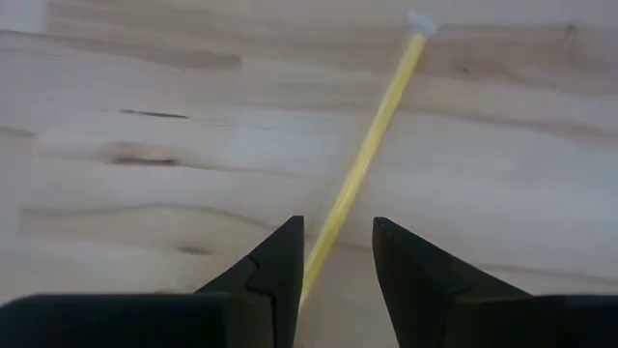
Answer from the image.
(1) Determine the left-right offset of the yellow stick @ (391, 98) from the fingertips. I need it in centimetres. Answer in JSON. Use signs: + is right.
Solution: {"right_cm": 2.7}
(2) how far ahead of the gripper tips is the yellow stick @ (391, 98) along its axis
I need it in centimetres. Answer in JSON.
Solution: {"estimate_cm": 5.1}
